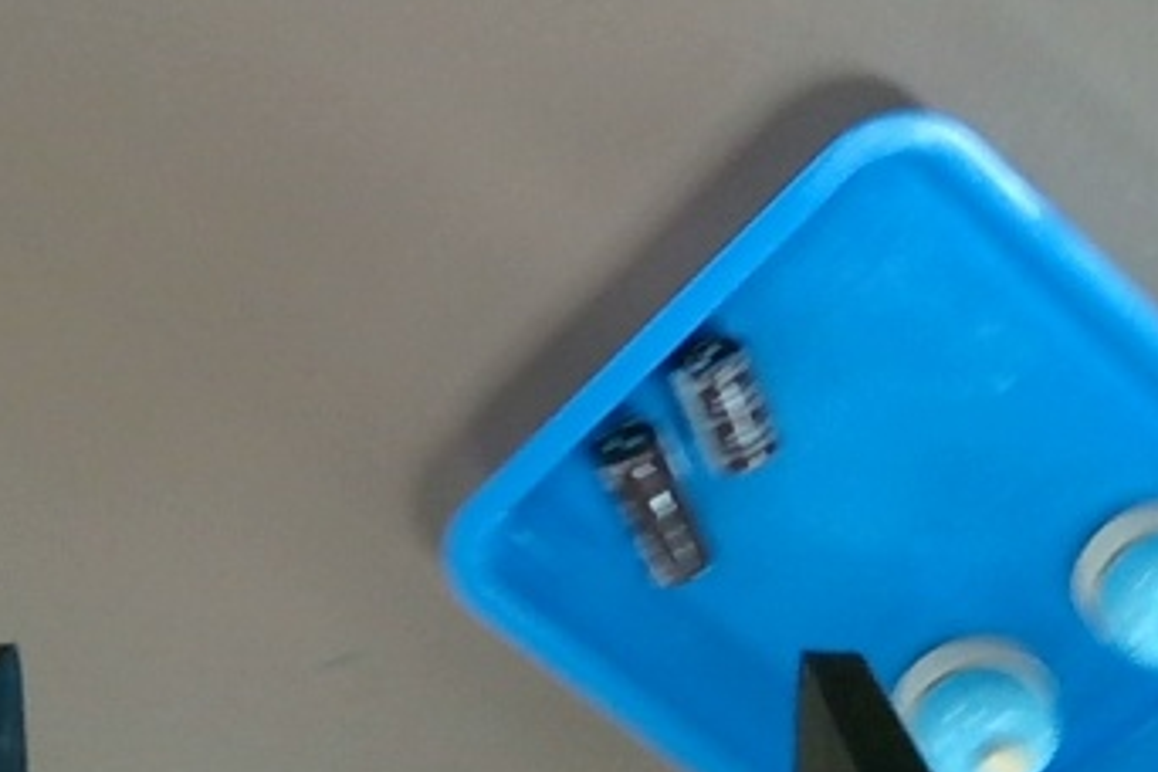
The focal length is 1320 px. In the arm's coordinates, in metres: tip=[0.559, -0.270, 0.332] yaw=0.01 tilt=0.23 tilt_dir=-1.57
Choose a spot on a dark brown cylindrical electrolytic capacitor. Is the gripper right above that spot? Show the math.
Dark brown cylindrical electrolytic capacitor: at (641, 482)
Spot straight below the gripper: (461, 110)
Gap right in the picture ≈ 0.066 m
Gap up in the picture ≈ -0.141 m
Picture right, in the arm's axes = (cos(yaw), sin(yaw)) = (cos(0.01), sin(0.01)) = (1.000, 0.010)
Picture up, in the arm's axes = (-sin(yaw), cos(yaw)) = (-0.010, 1.000)
Move = gap right · picture right + gap up · picture up = 0.066 · (1.000, 0.010) + (-0.141) · (-0.010, 1.000) = (0.067, -0.140) m
Goal = tip + move = (0.559, -0.270) + (0.067, -0.140) = (0.626, -0.410) m
Distance to move = √(0.067² + (-0.140)²) = 0.155 m
Lined up (within 0.02 m)? 0.155 ≥ 0.02, so no
